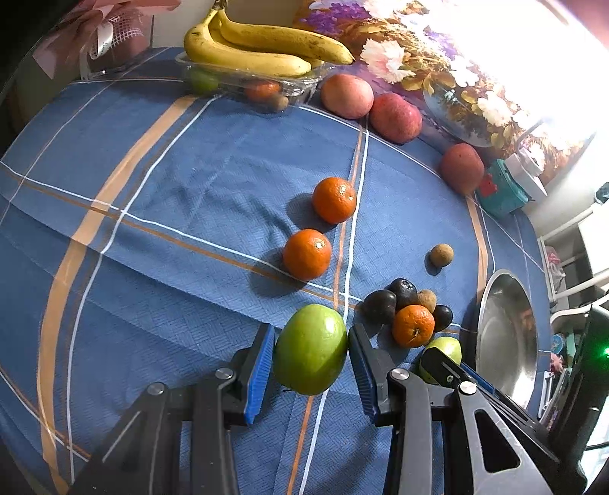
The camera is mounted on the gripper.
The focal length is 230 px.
(1) Confirm or deny: the orange at 307,251 is wider than 0.69 in.
Solution: yes
(2) Confirm or deny: the green fruit at 309,355 is wider than 2 in.
Solution: no
(3) The green fruit at 309,355 is how far from the camera?
Solution: ~4.0 in
(4) How far away does the orange at 307,251 sit from the point where this was shot?
Solution: ~6.1 in
